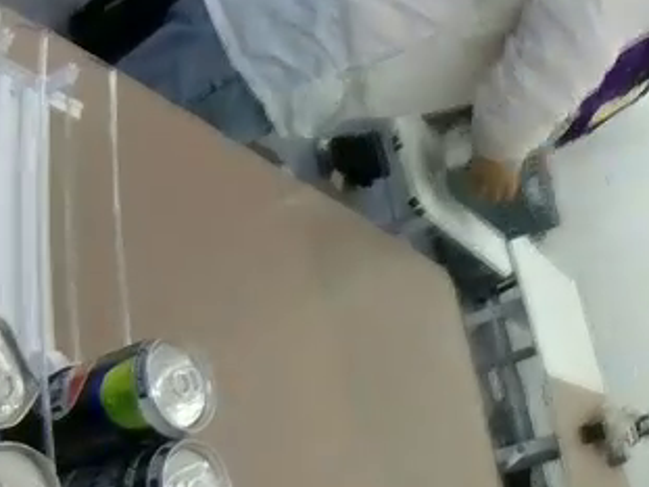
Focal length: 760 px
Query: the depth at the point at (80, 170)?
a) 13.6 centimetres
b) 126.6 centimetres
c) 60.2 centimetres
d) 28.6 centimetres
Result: c) 60.2 centimetres
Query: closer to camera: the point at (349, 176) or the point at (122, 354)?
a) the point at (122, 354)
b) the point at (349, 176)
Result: a) the point at (122, 354)
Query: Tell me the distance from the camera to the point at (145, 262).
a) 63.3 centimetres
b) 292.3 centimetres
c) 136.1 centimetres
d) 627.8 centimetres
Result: a) 63.3 centimetres
